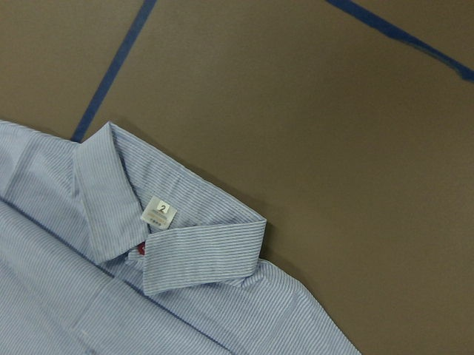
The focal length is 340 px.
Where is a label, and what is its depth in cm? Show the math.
Position in the image: (158, 214)
Endpoints: (147, 206), (172, 220)
Size in pixels = sqrt((172 - 147)^2 + (220 - 206)^2) = 29 px
Actual size ≈ 2.6 cm
Distance from the camera = focal length * actual size / size in pixels = 340 * 2.6 / 29 = 30.5 cm
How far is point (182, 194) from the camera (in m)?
0.301
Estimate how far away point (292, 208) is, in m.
0.291
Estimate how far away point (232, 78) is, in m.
0.293
